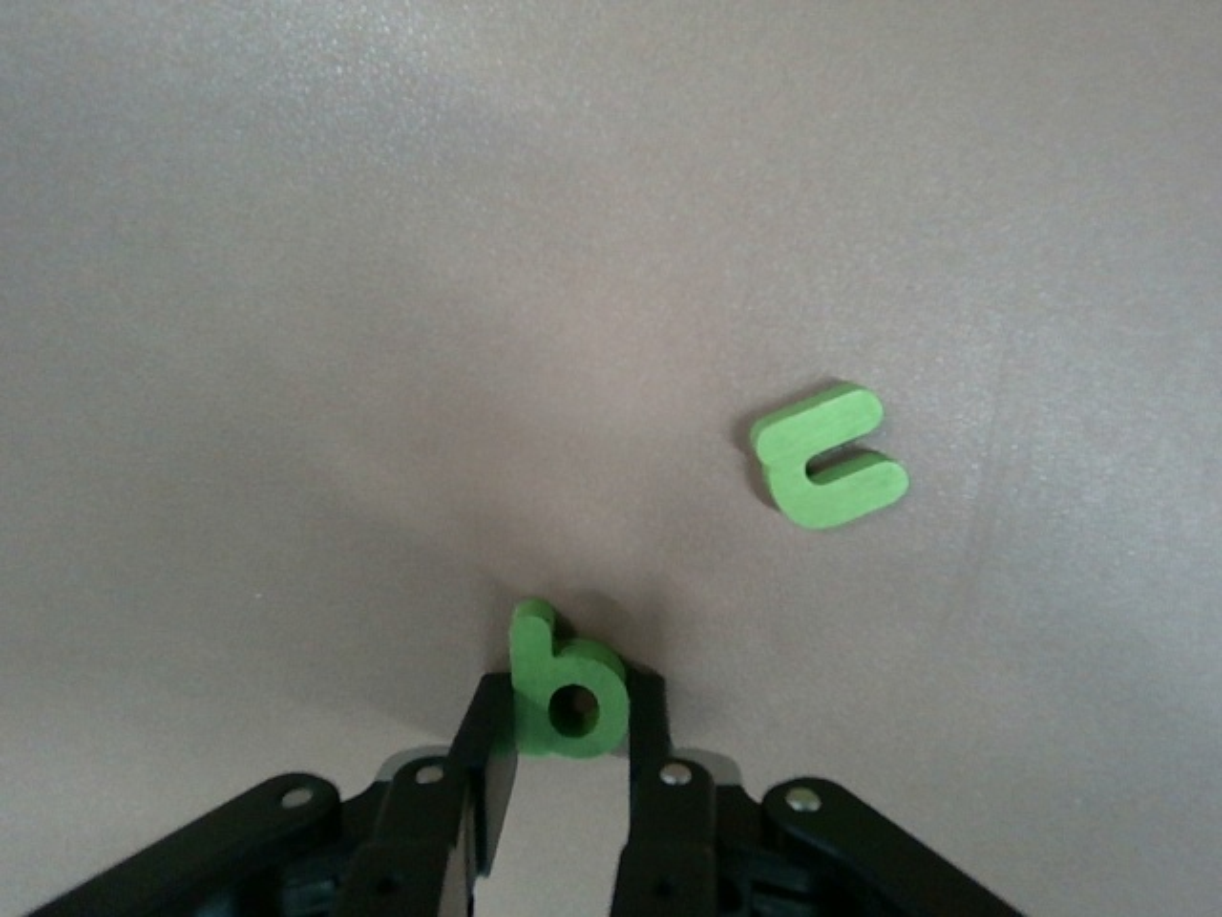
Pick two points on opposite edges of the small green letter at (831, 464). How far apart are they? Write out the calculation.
Actual size ≈ 2.4 cm
Edges: (806, 400), (854, 519)
Size in the image = sqrt((854 - 806)^2 + (519 - 400)^2) = 128 px
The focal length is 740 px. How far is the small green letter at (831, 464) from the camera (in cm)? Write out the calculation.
Distance = focal length * actual size / size in the image = 740 * 2.4 / 128 = 13.9 cm
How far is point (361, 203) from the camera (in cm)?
13.5
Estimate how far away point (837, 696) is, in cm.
15.5
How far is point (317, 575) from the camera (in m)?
0.151
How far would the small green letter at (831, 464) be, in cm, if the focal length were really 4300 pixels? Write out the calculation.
Distance = focal length * actual size / size in the image = 4300 * 2.4 / 128 = 80.6 cm
